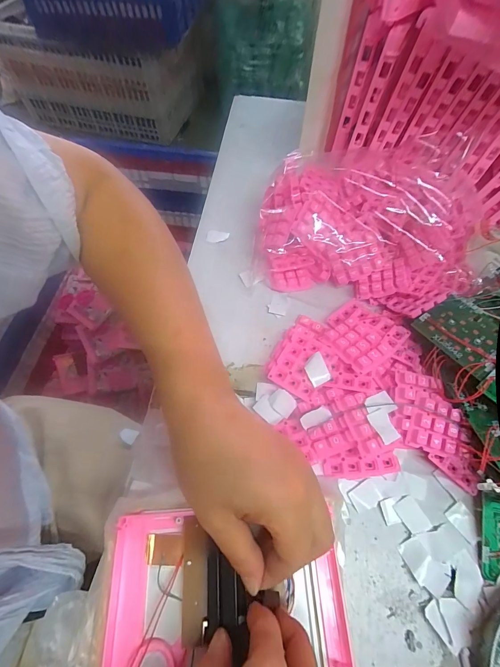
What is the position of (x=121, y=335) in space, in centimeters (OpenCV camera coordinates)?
(-36.9, 0.6, 90.3)

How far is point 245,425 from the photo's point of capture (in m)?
0.20

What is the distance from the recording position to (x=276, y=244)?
1.164 feet

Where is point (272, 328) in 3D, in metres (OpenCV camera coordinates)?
(0.026, -0.005, 0.359)

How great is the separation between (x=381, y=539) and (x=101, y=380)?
865 mm

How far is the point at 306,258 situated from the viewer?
1.253 feet

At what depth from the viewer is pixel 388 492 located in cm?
28.8

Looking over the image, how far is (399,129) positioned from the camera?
386 mm

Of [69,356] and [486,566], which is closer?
[486,566]

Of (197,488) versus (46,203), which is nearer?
(197,488)

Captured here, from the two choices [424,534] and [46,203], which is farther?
[424,534]

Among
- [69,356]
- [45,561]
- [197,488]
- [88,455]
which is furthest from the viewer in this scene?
[69,356]

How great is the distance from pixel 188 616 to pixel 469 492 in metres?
0.26

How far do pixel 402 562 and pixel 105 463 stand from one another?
0.986ft

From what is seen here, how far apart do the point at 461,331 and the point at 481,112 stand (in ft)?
0.81

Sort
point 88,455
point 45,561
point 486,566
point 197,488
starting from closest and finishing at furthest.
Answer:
point 197,488 → point 45,561 → point 486,566 → point 88,455

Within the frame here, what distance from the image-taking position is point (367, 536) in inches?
10.83

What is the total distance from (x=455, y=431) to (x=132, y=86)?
6.027 feet

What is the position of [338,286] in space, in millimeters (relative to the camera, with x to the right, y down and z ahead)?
(110, -59, 389)

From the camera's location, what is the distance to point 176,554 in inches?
9.35

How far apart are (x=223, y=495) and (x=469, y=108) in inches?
18.10

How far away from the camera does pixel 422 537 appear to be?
27.3 cm

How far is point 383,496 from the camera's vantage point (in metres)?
0.29
